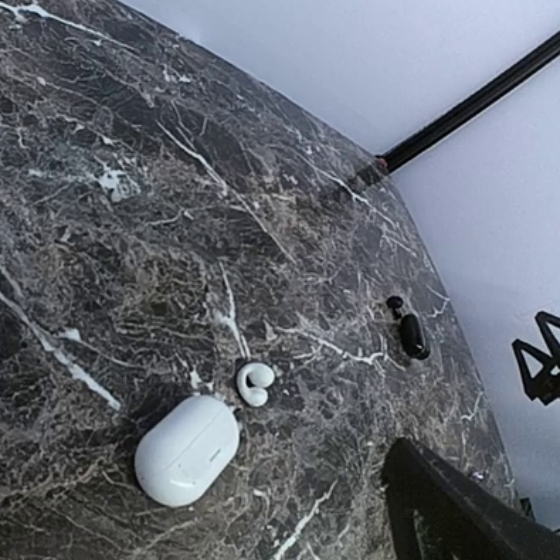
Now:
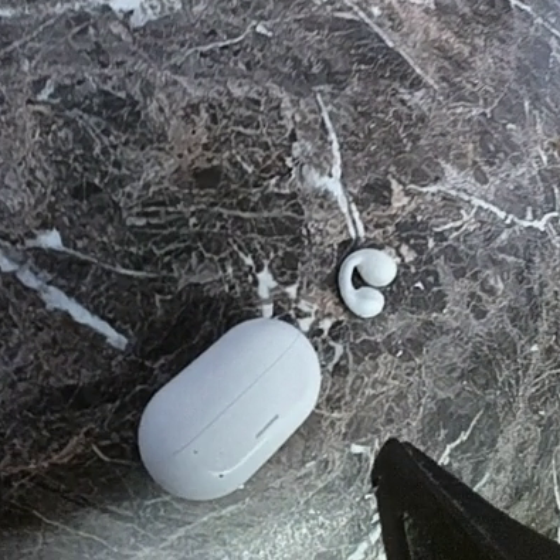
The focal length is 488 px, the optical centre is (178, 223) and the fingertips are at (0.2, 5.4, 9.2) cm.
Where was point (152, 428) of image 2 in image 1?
[147, 453]
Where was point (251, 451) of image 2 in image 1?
[208, 470]
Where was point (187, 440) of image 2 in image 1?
[174, 458]
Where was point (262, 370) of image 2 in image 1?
[210, 420]
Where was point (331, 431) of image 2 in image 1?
[240, 478]
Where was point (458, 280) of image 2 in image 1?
[311, 391]
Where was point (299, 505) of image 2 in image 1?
[227, 527]
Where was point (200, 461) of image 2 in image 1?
[181, 472]
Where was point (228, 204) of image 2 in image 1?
[172, 327]
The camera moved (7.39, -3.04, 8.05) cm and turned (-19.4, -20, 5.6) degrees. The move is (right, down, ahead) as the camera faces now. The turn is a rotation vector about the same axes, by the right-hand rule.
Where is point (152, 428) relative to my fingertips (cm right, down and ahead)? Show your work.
In image 1: (147, 453)
Lens distortion: large, but it has little effect on this depth
Without the rotation = (147, 453) rotated by (19.4, 20, -5.6) degrees = (331, 271)
Shift in x = 331 - 152 = 179 px
Pixels from centre = 331 - 178 = 153 px
Depth = (focal length × move right - pixels from centre × move ahead) / shift = (488 × 7.39 - 153 × 8.05) / 179 = (3606.32 - 1231.65) / 179 = 2374.67 / 179 = 13.3 cm
Right of the camera ≈ -0.8 cm
Down from the camera ≈ 6.0 cm
Offset = (right, down, depth) - fingertips = (-0.8, 6.0, 13.3) - (0.2, 5.4, 9.2) = (-1.0, 0.6, 4.1) cm
Is that point where the fingertips would close? no
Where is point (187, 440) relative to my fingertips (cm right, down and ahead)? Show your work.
In image 1: (174, 458)
Lens distortion: large, but it has little effect on this depth
Without the rotation = (174, 458) rotated by (19.4, 20, -5.6) degrees = (359, 275)
Shift in x = 359 - 187 = 172 px
Pixels from centre = 359 - 178 = 181 px
Depth = (focal length × move right - pixels from centre × move ahead) / shift = (488 × 7.39 - 181 × 8.05) / 172 = (3606.32 - 1457.05) / 172 = 2149.27 / 172 = 12.5 cm
Right of the camera ≈ 0.3 cm
Down from the camera ≈ 6.0 cm
Offset = (right, down, depth) - fingertips = (0.3, 6.0, 12.5) - (0.2, 5.4, 9.2) = (0.1, 0.6, 3.3) cm
Is that point where the fingertips would close? no
